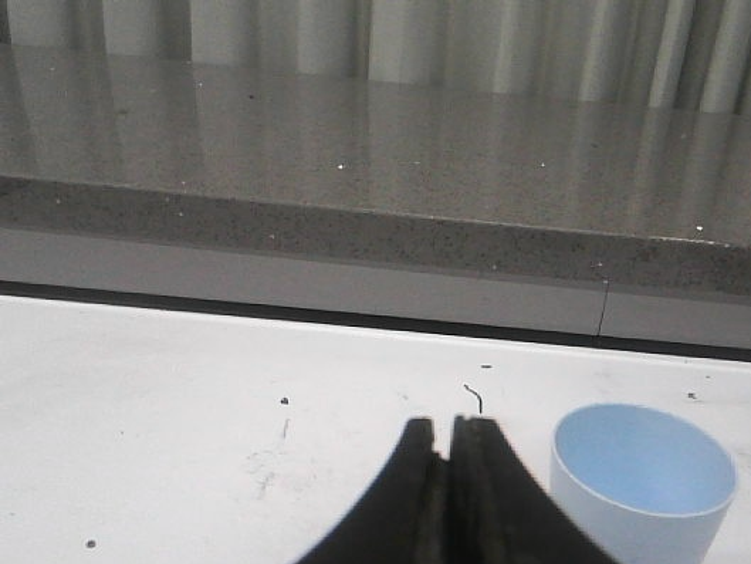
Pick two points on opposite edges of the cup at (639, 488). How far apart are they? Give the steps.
Real span ≈ 7.2 cm
Endpoints: (553, 442), (716, 530)
Span in pixels = √((716 − 553)² + (530 − 442)²) = 185 px
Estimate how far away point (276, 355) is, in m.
0.499
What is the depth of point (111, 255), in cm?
53.7
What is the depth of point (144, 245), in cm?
53.2
